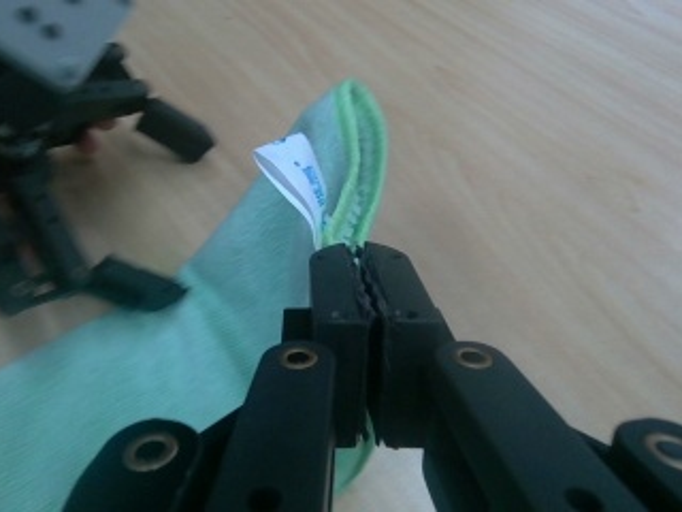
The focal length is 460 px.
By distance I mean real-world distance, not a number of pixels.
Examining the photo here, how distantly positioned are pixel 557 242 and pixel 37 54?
0.243m

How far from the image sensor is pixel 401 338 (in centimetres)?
7.5

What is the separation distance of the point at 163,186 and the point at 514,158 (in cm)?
20.5

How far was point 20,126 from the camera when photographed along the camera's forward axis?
176mm

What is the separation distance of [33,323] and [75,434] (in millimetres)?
62

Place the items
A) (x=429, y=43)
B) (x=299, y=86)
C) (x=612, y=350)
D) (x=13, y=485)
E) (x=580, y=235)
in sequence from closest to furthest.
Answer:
(x=13, y=485) < (x=612, y=350) < (x=580, y=235) < (x=299, y=86) < (x=429, y=43)

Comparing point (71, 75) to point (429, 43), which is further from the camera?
point (429, 43)

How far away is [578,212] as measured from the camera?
10.21 inches

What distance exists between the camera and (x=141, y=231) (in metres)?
0.243

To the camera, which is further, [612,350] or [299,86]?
[299,86]

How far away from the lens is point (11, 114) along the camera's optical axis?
171 millimetres

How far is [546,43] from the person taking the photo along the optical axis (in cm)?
34.0

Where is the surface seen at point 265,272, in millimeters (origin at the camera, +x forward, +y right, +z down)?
(208, -34, 7)

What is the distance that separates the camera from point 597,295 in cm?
23.3

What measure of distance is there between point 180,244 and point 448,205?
14.6 centimetres

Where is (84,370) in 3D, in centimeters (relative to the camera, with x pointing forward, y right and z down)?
(19.9, -11.4, 5.1)

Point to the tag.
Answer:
(295,182)

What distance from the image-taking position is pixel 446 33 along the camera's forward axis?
1.126 feet
